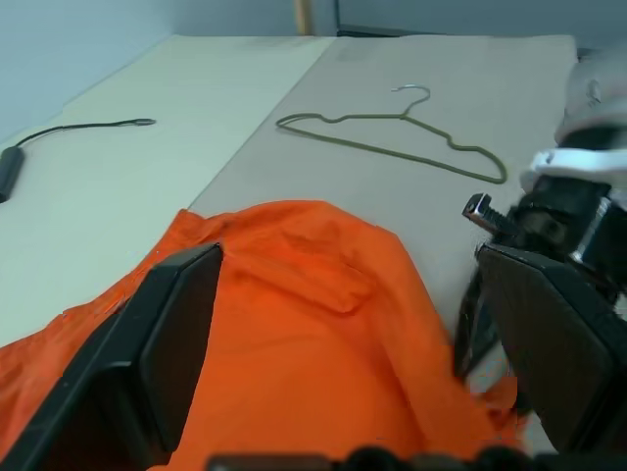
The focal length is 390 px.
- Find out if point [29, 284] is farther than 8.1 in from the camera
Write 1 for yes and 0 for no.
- 1
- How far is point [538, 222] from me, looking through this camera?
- 19.4 cm
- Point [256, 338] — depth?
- 26.3 cm
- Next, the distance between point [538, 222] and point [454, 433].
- 12.0 cm
